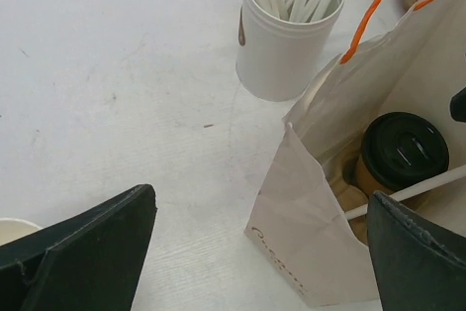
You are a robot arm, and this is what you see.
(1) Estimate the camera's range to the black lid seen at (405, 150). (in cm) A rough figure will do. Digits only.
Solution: 38
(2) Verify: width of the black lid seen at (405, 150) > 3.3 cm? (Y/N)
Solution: Y
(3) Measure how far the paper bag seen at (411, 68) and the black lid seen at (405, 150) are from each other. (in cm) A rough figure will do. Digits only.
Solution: 8
